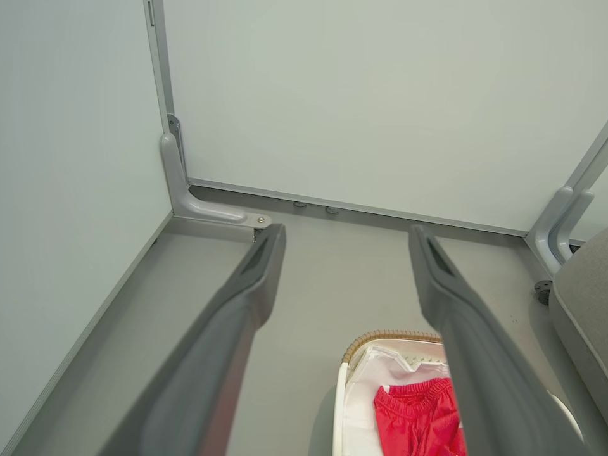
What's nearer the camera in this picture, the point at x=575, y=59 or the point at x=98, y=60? the point at x=98, y=60
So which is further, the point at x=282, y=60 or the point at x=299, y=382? the point at x=282, y=60
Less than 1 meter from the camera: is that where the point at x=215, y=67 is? yes
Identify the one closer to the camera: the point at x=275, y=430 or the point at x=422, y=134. the point at x=275, y=430
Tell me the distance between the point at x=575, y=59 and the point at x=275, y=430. 0.910 meters
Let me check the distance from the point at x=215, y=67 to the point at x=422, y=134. 0.479 meters
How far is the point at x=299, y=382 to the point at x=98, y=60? 0.571 meters
